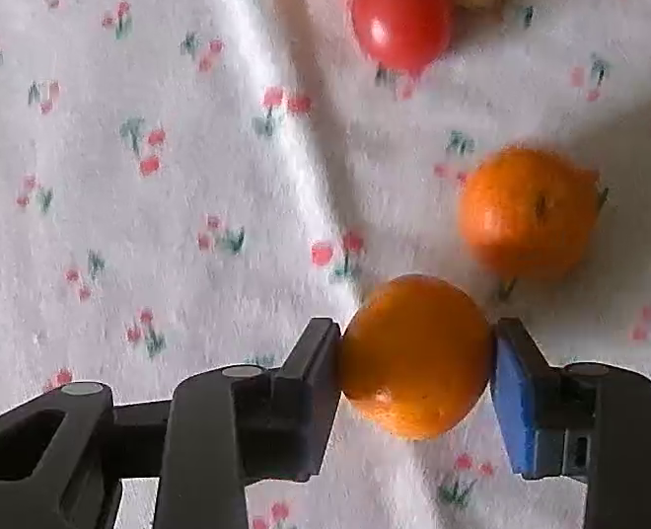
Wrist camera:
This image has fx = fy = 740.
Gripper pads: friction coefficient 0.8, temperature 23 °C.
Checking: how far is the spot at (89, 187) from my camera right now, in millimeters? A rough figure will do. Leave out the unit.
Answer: 205
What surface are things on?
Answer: They are on a white, slightly wrinkled cloth.
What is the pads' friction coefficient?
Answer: The pads' friction coefficient is 0.8.
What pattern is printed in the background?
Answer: Small red and green cherry-like motifs
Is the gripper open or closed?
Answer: Closed around an orange fruit
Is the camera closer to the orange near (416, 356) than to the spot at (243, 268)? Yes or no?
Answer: Yes
